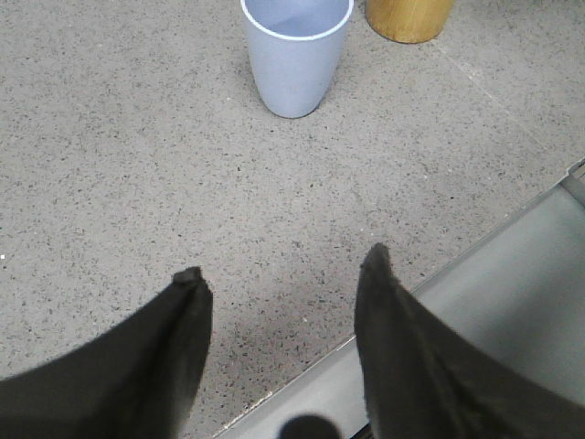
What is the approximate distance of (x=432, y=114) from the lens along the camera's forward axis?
40.5cm

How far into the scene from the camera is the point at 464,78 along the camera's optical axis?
42.5 cm

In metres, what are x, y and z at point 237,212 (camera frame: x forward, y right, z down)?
(0.354, -0.044, 0.011)

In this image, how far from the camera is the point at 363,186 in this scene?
14.54 inches

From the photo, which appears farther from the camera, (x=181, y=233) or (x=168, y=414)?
(x=181, y=233)

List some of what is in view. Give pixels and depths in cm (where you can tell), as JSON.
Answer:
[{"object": "bamboo holder", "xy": [410, 16], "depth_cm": 41.3}, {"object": "grey ledge", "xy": [512, 303]}]

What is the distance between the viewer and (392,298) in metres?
0.100

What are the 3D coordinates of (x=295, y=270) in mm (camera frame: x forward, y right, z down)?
(335, 2, 53)

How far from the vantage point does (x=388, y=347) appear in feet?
0.326

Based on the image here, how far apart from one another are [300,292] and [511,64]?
0.997 feet

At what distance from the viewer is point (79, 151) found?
37.3 centimetres

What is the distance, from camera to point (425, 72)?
42.6 cm

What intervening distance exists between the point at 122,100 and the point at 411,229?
10.69 inches

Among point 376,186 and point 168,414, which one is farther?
point 376,186

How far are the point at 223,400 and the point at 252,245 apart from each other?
10.8 centimetres

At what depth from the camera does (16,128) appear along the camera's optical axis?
381mm

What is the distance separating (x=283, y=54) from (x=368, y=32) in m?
0.173

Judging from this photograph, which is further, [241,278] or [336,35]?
[241,278]
